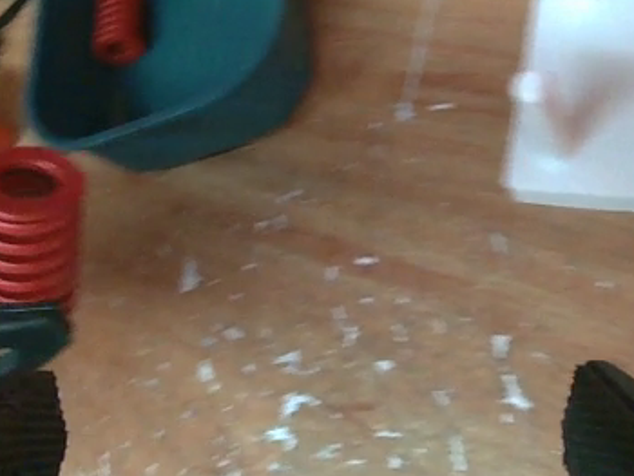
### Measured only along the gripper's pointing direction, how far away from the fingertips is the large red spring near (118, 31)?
Around 14.0 in to go.

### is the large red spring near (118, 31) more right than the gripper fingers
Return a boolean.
False

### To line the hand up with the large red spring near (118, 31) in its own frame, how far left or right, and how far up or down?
It's 5.0 in left and 2.3 in down.

